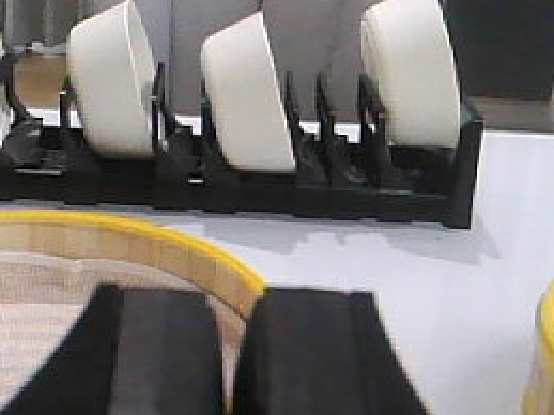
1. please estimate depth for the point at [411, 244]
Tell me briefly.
Roughly 69.1 centimeters from the viewpoint.
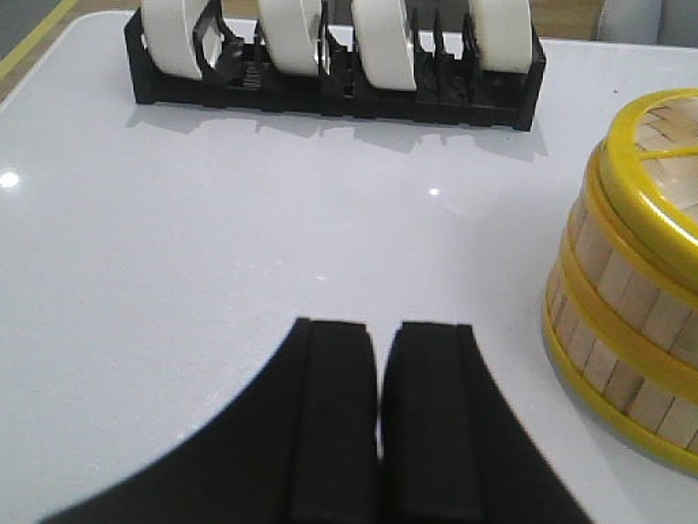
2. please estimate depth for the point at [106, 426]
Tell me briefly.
Roughly 40.7 centimeters from the viewpoint.
